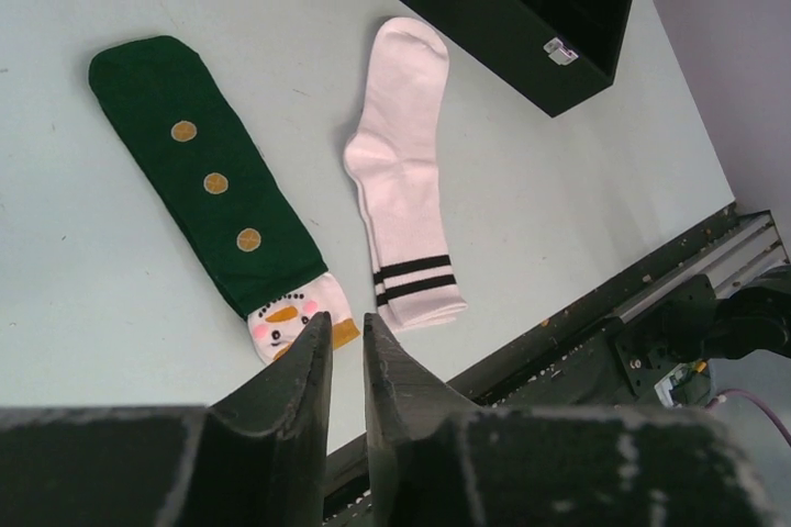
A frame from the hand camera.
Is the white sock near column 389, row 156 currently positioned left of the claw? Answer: no
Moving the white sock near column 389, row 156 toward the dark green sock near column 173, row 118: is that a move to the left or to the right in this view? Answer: left
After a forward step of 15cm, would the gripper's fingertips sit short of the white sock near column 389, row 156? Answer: yes
